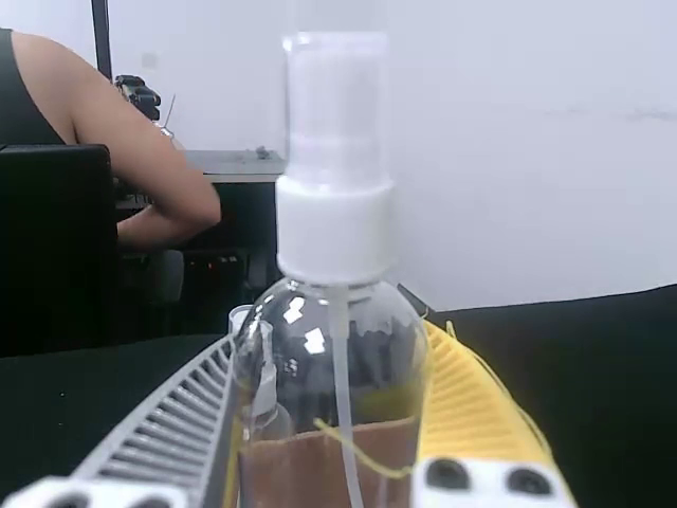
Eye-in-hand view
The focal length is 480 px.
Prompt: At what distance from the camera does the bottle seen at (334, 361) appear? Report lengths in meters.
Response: 0.096 meters

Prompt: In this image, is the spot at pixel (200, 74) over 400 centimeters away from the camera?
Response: no

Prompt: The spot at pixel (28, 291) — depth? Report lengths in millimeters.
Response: 593 millimeters

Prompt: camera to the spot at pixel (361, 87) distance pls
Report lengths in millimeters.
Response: 86 millimeters

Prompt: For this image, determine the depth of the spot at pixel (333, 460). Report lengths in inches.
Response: 3.9 inches

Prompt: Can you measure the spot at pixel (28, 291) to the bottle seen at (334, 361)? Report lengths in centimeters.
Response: 61.9 centimeters

